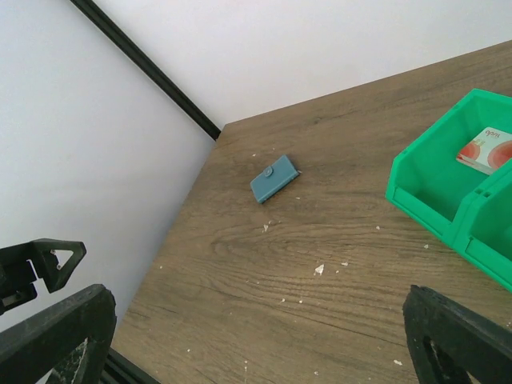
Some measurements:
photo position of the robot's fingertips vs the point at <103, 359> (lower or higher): higher
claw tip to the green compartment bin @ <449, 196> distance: 43.2 cm
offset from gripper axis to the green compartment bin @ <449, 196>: 26.6 cm right; 11.7 cm down
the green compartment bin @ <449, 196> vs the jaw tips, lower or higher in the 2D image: higher
